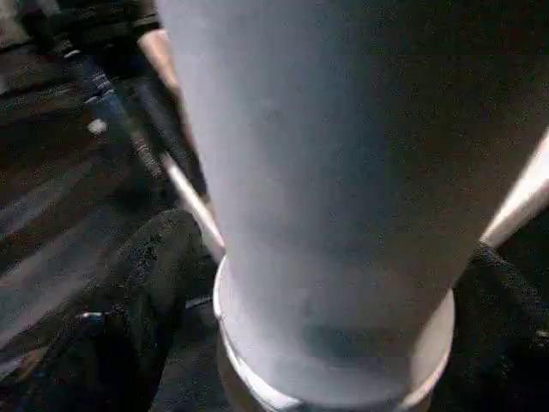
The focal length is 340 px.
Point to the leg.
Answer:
(327,172)

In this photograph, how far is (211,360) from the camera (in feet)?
0.461
